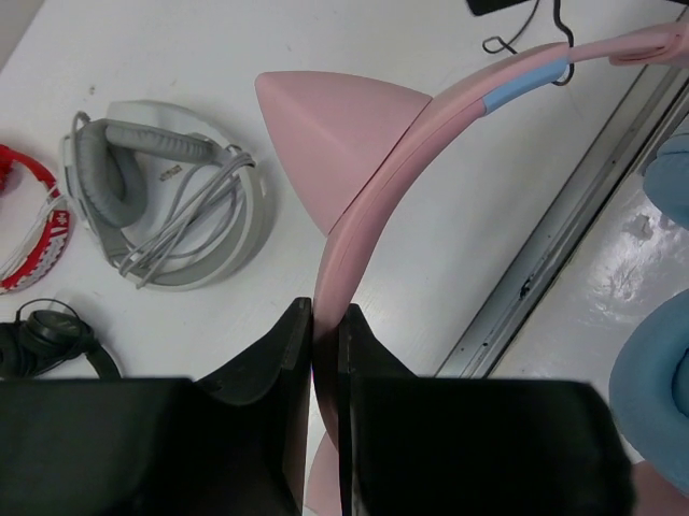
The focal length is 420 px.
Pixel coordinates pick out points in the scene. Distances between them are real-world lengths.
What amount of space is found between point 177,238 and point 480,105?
0.39 meters

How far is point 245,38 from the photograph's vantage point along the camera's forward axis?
0.50m

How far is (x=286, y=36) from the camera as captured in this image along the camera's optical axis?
49.4 centimetres

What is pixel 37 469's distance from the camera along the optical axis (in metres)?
0.03

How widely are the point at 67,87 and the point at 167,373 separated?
397mm

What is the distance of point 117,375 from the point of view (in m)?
0.48

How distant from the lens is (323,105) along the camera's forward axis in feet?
0.38

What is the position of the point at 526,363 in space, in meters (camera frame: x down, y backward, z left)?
(0.099, -0.409, -0.177)

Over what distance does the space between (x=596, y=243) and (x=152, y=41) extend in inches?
22.33

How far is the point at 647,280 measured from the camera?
1.292 feet

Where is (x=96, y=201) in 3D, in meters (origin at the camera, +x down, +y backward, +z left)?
(-0.062, -0.430, 0.254)

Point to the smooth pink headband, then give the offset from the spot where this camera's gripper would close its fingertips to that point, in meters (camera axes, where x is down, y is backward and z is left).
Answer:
(371, 210), offset (-0.031, 0.034, -0.013)

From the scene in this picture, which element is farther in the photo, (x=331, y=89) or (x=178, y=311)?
(x=178, y=311)

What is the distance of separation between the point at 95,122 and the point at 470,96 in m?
0.46

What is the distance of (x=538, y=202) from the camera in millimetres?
425

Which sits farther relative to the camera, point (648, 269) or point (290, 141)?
point (648, 269)

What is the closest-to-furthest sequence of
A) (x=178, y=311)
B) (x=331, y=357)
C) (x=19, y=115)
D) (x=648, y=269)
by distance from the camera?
(x=331, y=357)
(x=648, y=269)
(x=178, y=311)
(x=19, y=115)

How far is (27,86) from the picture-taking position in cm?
56.2
